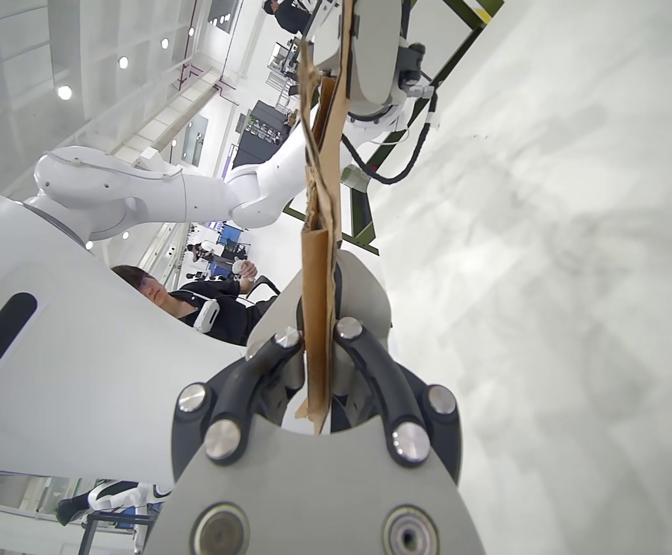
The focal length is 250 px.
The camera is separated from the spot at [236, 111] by 5.50 metres.
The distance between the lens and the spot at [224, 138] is 5.45 metres.
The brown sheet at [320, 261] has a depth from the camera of 0.08 metres.
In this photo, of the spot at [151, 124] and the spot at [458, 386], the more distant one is the spot at [151, 124].
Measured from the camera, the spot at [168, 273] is 4.50 metres away.
